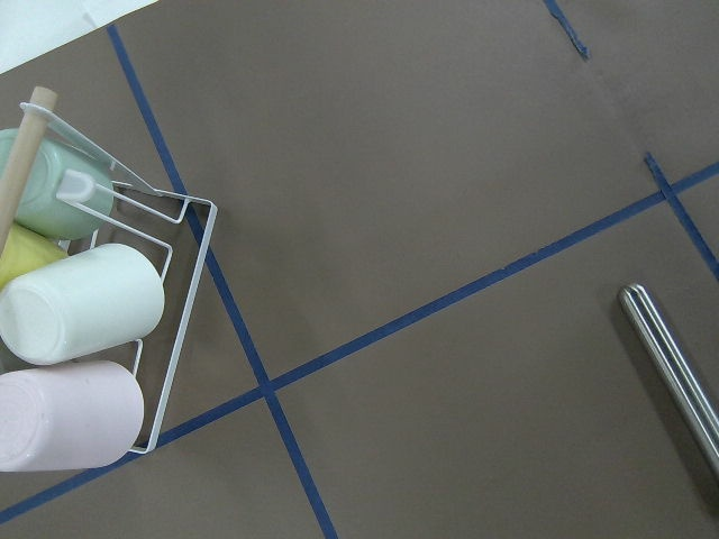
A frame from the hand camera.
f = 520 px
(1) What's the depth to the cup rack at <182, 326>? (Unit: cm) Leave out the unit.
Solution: 47.1
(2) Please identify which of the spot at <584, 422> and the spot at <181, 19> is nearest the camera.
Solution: spot at <584, 422>
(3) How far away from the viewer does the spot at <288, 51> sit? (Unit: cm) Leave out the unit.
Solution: 51.3
